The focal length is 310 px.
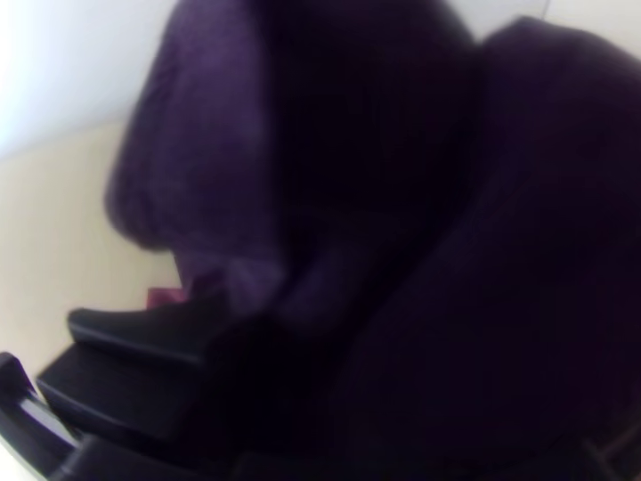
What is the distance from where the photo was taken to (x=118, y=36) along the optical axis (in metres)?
0.255

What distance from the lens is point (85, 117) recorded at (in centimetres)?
34.4

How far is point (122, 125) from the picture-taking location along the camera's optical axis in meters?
0.252

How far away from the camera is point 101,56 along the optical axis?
0.270 metres

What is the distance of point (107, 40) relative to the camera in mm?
255

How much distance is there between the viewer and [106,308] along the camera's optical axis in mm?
169

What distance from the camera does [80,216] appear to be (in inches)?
7.94

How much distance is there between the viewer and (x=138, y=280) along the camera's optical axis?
180 mm

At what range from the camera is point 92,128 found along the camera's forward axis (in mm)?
253

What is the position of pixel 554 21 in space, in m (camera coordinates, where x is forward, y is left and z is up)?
(0.281, -0.372, 0.338)
